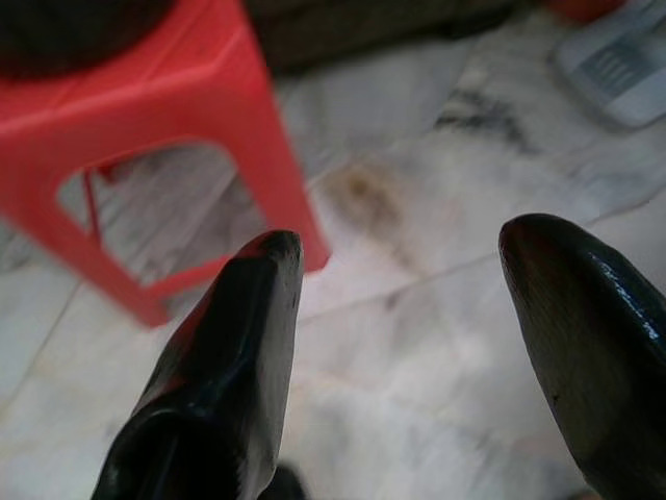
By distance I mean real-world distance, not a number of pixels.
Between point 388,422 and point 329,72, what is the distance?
0.67 meters

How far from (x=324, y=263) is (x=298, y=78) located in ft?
1.34

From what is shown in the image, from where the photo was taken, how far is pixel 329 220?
2.491ft

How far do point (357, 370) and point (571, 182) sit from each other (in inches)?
21.22

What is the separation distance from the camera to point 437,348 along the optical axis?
66.1 cm

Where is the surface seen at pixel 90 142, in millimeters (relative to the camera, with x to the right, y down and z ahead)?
(-194, -80, 331)

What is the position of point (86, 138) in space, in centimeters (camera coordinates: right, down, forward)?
(-19.4, -8.2, 32.7)

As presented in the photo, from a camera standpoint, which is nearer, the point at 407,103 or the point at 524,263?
the point at 524,263

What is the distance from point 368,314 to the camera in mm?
684

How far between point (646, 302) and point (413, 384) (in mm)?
619

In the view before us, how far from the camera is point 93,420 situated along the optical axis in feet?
2.10

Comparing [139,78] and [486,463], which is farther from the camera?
[486,463]

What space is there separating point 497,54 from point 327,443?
808 millimetres

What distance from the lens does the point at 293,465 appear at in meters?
0.61

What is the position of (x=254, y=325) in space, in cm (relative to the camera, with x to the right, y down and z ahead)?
(-1.2, 1.2, 6.2)

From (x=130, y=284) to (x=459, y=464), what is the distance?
0.52 metres

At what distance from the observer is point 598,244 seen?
74 mm

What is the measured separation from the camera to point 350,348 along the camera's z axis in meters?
0.66

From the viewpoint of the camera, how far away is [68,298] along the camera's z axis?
734mm

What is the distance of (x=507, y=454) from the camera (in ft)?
1.99

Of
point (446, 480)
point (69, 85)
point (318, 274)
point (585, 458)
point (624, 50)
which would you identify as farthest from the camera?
point (624, 50)

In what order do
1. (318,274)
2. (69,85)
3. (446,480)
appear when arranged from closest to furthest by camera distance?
1. (69,85)
2. (446,480)
3. (318,274)

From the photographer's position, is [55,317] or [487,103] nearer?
[55,317]
